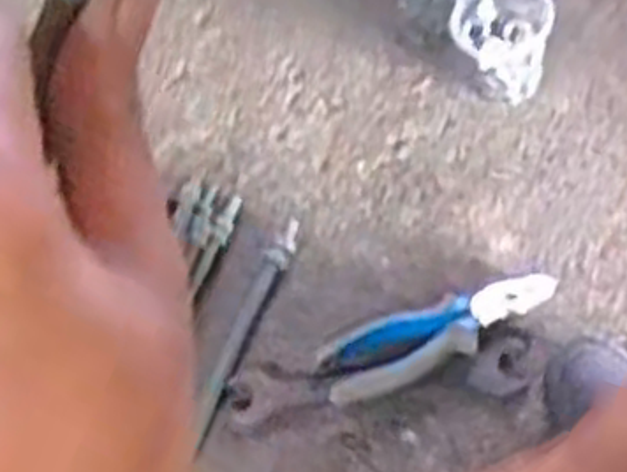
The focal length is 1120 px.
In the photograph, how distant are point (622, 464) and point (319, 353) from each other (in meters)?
0.366

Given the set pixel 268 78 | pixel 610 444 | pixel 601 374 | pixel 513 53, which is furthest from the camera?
pixel 268 78

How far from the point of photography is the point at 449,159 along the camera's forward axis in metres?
0.886

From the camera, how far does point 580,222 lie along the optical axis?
0.848m

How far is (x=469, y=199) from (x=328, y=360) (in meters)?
0.177

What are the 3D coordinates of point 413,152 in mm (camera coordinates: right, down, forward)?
(79, -66, 891)

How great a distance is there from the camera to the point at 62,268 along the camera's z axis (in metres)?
0.186

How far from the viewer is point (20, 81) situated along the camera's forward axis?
0.197m

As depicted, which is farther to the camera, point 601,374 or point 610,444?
point 601,374

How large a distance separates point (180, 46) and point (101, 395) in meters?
0.800

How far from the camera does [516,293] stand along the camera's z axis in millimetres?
795

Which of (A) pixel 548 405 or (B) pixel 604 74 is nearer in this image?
(A) pixel 548 405

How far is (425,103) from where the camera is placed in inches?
35.87

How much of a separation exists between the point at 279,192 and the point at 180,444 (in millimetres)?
672

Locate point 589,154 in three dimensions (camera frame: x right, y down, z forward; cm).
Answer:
(21.5, -6.4, 87.6)

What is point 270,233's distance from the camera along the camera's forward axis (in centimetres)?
84.1

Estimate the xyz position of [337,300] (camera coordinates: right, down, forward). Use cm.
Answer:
(1.7, 4.7, 81.3)

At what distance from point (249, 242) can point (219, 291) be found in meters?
0.049

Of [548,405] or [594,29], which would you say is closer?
[548,405]

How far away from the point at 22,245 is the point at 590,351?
0.609m

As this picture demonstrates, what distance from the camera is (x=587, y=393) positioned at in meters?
0.736

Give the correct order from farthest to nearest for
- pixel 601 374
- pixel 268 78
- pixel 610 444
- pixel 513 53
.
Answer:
1. pixel 268 78
2. pixel 513 53
3. pixel 601 374
4. pixel 610 444

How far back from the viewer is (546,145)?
2.904ft
